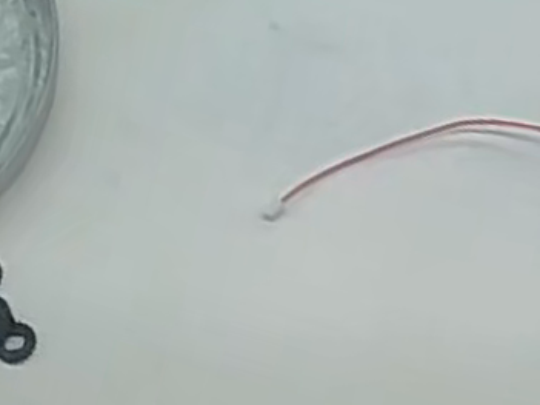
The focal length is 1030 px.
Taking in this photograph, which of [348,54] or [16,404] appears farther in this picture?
[348,54]

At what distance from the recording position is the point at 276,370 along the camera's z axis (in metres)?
0.253

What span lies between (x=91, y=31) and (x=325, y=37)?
0.217 feet

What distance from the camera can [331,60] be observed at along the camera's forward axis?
290 millimetres

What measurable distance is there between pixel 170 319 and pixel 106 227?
31mm

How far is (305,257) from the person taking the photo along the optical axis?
26.7cm

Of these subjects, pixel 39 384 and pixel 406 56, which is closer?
pixel 39 384

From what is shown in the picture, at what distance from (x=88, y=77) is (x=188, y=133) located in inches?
1.31

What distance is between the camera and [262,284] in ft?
0.862

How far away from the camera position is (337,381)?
0.253 meters

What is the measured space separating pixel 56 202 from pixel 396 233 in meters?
0.089

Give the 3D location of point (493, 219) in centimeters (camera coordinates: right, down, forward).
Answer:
(5.6, 0.4, 27.1)

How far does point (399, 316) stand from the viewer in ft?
0.857

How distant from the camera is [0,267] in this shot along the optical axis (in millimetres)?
260

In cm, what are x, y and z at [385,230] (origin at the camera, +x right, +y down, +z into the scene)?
(2.9, 0.7, 27.0)

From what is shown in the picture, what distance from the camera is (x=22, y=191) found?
270 mm

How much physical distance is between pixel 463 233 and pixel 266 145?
55 millimetres

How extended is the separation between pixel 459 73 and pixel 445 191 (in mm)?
35

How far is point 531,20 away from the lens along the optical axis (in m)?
0.295

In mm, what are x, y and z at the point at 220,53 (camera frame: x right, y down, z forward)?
(-14, -42, 290)

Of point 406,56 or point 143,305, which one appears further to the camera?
point 406,56
